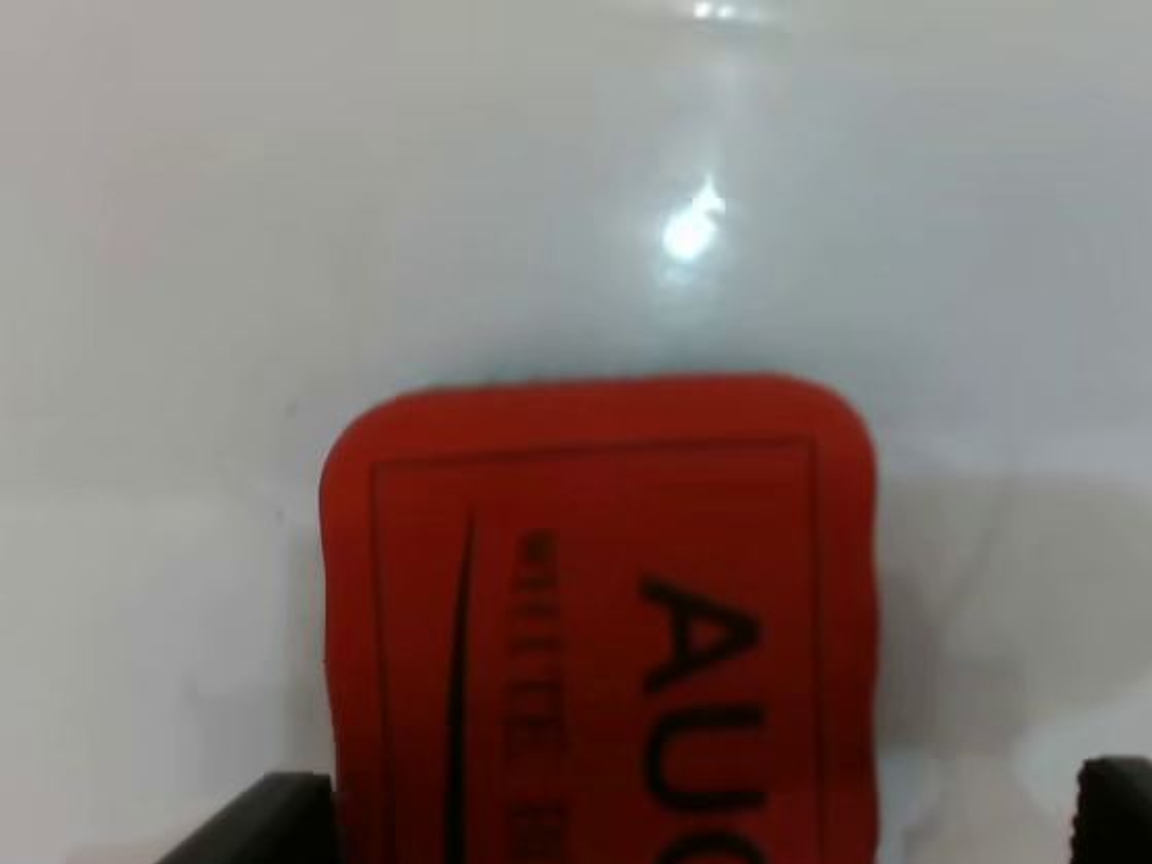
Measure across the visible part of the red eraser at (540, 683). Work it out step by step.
Real size ~ 5.0 cm
Endpoints: (330, 683), (872, 683)
Size in pixels = 872 - 330 = 542 px
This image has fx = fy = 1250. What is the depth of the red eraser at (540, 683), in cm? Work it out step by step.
Distance = focal length * real size / size in pixels = 1250 * 5.0 / 542 = 11.5 cm
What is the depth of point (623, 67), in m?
0.128
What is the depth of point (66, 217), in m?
0.122
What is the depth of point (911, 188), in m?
0.131
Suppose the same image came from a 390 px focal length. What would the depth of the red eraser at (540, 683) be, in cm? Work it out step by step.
Distance = focal length * real size / size in pixels = 390 * 5.0 / 542 = 3.6 cm
